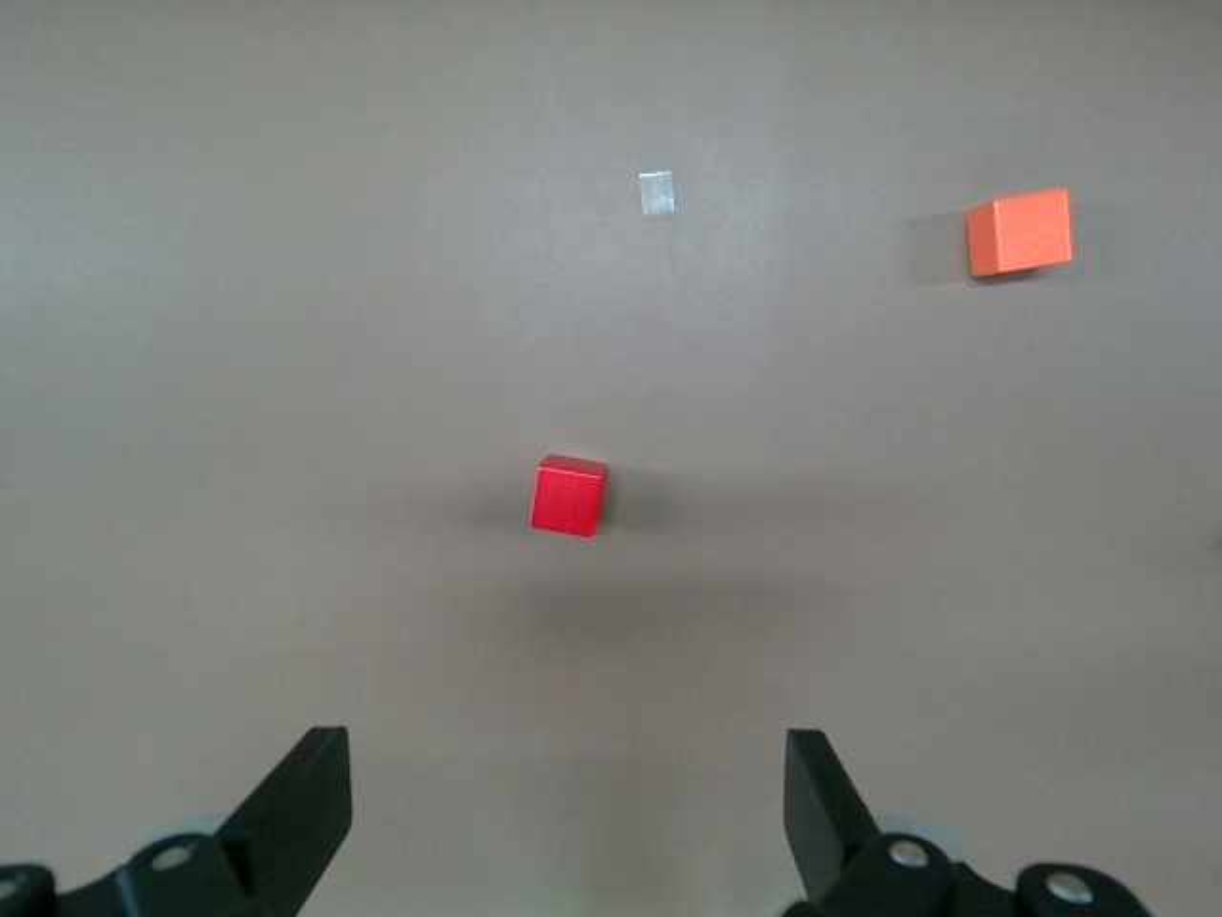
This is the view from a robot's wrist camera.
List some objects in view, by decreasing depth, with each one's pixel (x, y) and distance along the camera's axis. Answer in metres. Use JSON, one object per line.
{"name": "clear plastic square", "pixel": [657, 191], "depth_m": 0.551}
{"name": "red cube", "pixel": [568, 497], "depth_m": 0.544}
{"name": "orange block", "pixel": [1020, 232], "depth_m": 0.505}

